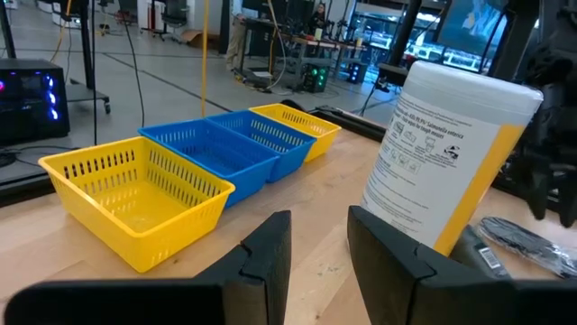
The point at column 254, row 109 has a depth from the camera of 0.549 m.
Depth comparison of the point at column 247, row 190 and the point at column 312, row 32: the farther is the point at column 312, row 32.
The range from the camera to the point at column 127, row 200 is 0.332 m.
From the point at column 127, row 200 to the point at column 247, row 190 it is 0.138 m.
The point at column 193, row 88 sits 3.739 m from the camera.
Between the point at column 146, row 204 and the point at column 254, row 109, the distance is 0.280 m.
